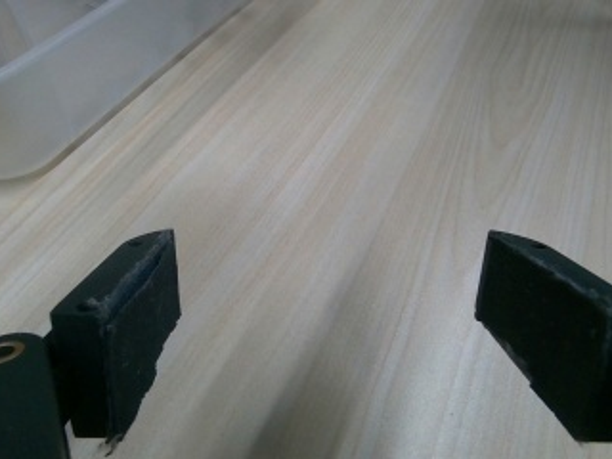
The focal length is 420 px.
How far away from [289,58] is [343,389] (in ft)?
0.546

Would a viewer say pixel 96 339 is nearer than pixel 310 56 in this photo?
Yes

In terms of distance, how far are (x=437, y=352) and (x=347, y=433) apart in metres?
0.043

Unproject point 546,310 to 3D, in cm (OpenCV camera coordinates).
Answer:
(4.5, 1.5, 7.8)

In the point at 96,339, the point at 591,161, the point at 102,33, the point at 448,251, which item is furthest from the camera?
the point at 591,161

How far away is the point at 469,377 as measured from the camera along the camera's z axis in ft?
0.477

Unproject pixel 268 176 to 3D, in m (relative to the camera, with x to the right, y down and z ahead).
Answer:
(-0.016, -0.022, 0.176)

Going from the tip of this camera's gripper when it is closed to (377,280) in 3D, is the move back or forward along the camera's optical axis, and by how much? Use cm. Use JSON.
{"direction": "forward", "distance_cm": 4.5}

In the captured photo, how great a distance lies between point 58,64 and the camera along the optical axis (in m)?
0.128

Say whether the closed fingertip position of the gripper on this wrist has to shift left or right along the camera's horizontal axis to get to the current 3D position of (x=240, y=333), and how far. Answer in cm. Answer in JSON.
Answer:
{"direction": "left", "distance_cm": 2.8}

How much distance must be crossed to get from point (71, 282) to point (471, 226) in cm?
15.8

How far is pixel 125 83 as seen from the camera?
0.169 m

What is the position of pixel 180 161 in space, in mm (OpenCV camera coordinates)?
(-52, -28, 172)

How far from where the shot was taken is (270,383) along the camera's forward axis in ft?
0.436

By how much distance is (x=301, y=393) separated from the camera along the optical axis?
0.133 meters

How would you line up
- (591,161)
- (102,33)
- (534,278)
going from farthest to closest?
(591,161), (102,33), (534,278)

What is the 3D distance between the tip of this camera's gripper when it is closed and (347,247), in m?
0.051

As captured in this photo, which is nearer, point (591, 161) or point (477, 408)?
point (477, 408)

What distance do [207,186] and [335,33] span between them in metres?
0.131

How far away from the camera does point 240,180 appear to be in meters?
0.172

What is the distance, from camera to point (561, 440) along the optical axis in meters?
0.139

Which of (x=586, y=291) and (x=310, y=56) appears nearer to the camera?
(x=586, y=291)

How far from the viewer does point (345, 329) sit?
147 mm

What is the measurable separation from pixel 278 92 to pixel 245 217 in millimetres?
75

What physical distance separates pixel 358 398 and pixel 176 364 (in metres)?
0.060

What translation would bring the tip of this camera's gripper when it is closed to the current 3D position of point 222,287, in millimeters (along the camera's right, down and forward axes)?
(-36, 13, 33)

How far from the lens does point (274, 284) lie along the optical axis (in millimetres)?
151
